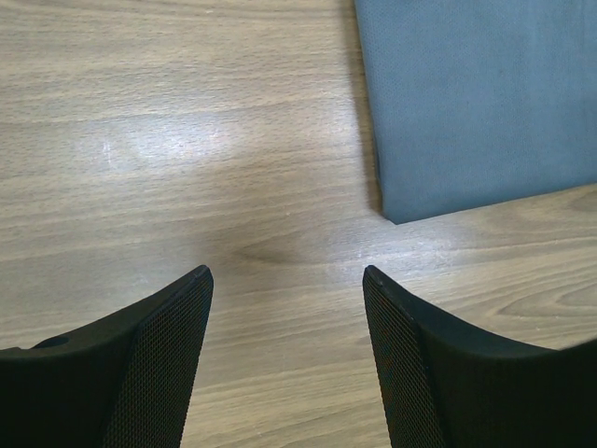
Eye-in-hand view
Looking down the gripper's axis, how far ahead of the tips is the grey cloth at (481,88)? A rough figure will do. 0.12 m
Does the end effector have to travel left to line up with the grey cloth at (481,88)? No
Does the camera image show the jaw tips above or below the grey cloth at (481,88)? Below
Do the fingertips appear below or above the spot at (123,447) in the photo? Above
